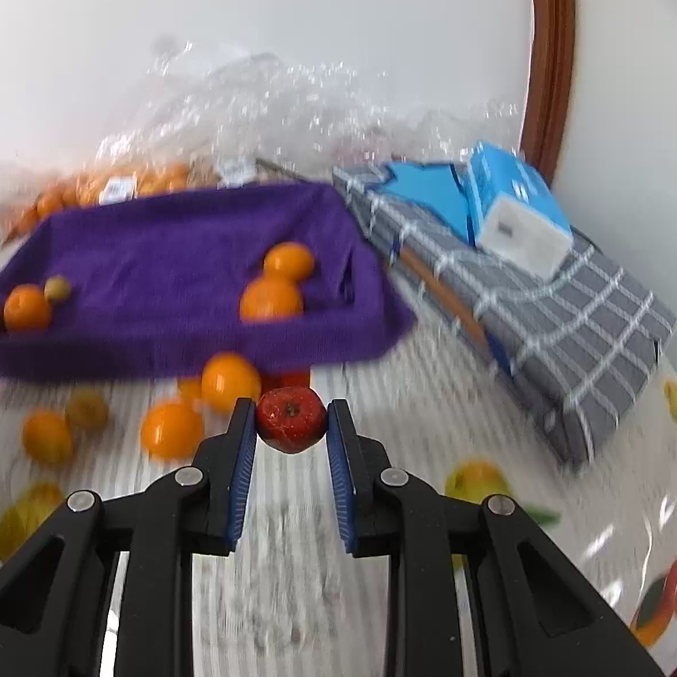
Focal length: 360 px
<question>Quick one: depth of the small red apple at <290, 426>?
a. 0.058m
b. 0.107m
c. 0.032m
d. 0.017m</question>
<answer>b</answer>
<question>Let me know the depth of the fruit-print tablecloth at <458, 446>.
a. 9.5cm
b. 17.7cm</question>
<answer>b</answer>
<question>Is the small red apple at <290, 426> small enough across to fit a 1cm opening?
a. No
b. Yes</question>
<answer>a</answer>
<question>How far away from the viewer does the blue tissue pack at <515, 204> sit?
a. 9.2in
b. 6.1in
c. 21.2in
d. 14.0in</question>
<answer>a</answer>
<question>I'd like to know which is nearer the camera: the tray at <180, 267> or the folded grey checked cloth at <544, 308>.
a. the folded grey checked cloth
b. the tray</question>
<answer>a</answer>
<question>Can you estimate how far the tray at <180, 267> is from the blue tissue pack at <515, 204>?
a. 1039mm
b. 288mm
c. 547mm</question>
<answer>b</answer>
